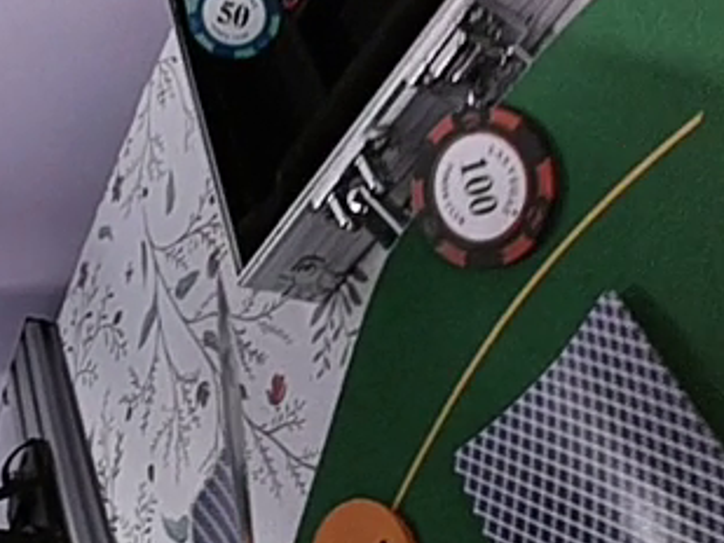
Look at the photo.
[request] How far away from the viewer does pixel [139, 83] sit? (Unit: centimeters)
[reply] 51.1cm
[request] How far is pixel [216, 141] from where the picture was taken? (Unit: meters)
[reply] 0.291m
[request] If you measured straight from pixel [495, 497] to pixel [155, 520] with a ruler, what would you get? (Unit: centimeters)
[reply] 20.2cm
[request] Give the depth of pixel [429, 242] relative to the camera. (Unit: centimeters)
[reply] 20.3cm
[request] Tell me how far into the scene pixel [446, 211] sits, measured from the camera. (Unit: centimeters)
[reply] 20.0cm
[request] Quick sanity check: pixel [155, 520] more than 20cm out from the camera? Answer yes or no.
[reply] Yes
